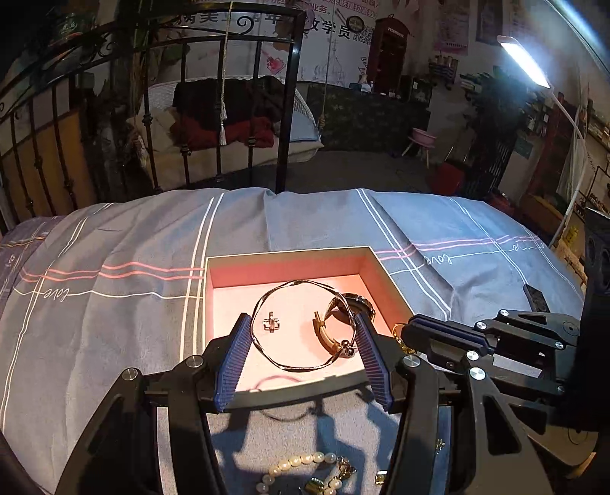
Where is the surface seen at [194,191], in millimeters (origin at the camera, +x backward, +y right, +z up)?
(-406, -213, 126)

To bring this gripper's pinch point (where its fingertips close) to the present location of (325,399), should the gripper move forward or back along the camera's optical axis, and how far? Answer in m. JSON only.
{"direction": "forward", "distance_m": 0.052}

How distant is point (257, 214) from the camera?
38.2 cm

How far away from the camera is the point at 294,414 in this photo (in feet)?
0.554

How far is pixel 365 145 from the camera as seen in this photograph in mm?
2416

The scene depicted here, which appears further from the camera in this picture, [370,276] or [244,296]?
[370,276]

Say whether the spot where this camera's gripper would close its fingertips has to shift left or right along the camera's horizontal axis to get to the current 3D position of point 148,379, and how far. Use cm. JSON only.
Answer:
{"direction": "left", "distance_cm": 5.9}

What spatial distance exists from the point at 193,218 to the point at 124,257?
12.6cm

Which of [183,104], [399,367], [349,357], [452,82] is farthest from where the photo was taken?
[452,82]

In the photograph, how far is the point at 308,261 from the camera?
28.0 cm

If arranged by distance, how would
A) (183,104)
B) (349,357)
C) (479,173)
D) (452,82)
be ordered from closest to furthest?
(349,357) < (183,104) < (479,173) < (452,82)

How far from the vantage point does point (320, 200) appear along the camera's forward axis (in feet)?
1.487

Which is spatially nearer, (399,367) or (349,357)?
(399,367)

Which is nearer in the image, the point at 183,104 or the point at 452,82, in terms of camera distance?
the point at 183,104

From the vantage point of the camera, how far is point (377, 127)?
233.0 cm

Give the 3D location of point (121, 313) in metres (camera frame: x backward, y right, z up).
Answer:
(-0.203, -0.211, -0.066)

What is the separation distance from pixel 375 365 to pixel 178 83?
1611 mm

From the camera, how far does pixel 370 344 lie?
0.300 feet

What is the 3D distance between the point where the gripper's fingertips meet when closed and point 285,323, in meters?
0.124

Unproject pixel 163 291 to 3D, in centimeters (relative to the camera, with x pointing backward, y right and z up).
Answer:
(-24.5, -17.1, -4.2)

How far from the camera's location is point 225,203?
386mm

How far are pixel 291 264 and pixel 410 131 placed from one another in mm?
3098

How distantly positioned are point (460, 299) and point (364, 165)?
209.1 cm

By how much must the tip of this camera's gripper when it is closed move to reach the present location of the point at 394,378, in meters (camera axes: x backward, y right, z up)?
(0.060, 0.032, -0.008)

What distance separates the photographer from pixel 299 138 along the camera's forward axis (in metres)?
1.263

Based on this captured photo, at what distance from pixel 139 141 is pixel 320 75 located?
2109 millimetres

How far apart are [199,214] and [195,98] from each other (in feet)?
3.993
